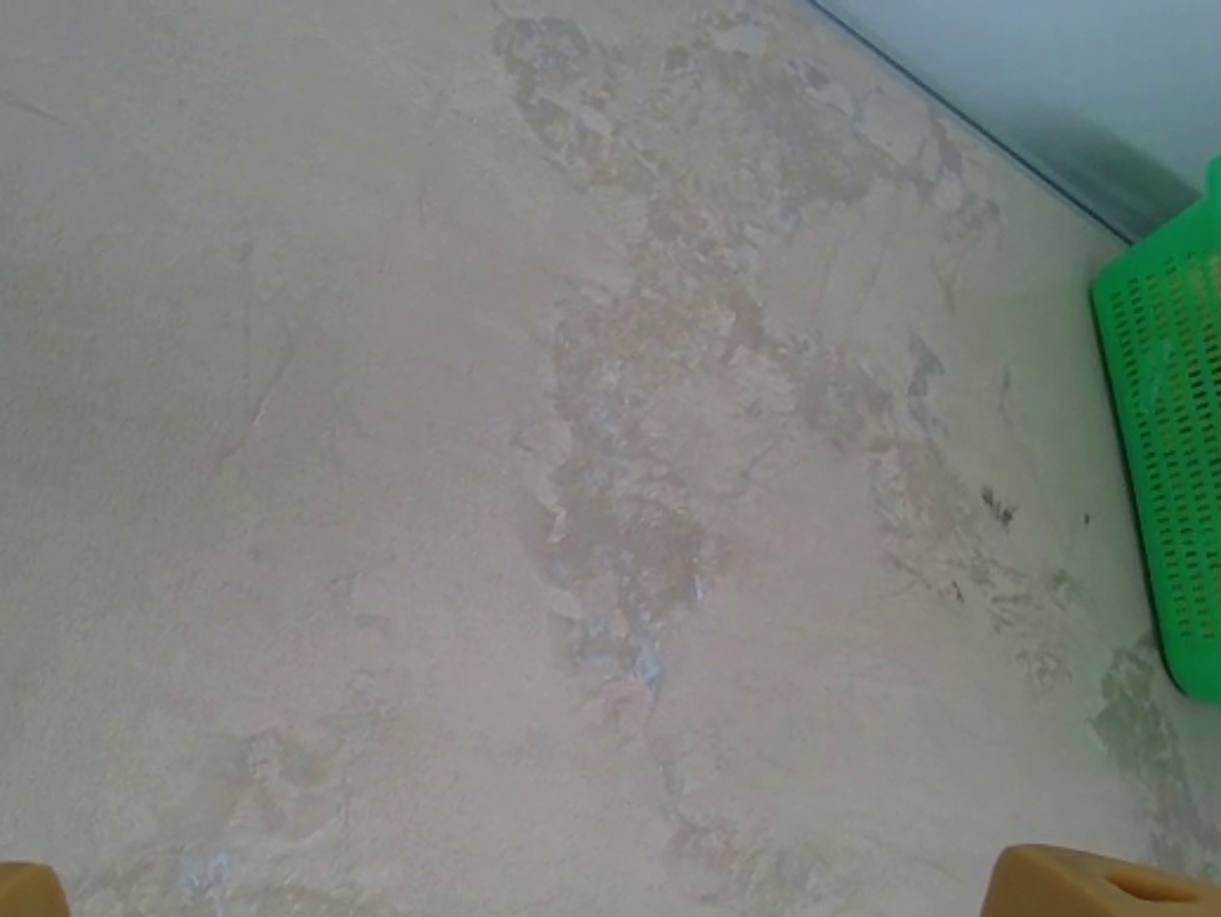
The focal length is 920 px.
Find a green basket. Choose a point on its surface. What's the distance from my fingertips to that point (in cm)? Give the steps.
Where the fingertips would meet: pixel (516, 895), depth ≈ 9.4 cm
Green basket: pixel (1191, 446), depth ≈ 56.2 cm
Forward = object depth − fingertip depth = 56.2 − 9.4 = 46.8 cm
Right of the fingertips ≈ 42.1 cm
Down from the fingertips ≈ -10.4 cm
Straight-line distance = √(forward² + right² + down²) = √(46.8² + 42.1² + (-10.4)²) = 63.8 cm
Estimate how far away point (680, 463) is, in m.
0.381
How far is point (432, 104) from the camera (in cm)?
35.5
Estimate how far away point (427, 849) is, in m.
0.283
